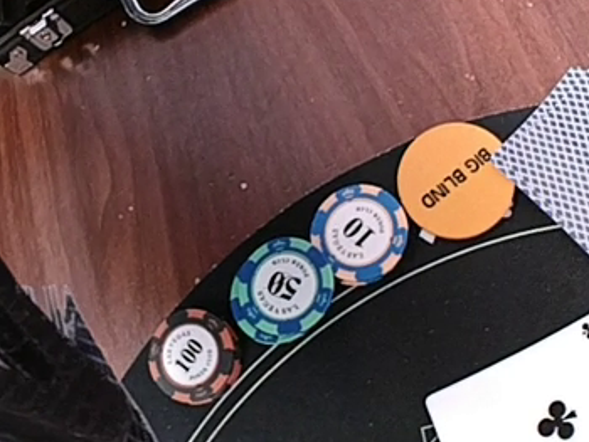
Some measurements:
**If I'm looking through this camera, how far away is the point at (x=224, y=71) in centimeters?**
28.3

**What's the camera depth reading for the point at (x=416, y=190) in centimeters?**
22.8

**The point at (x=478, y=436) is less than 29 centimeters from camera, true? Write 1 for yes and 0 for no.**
1

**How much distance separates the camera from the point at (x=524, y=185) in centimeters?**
21.3

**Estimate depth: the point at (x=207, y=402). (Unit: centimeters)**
22.7

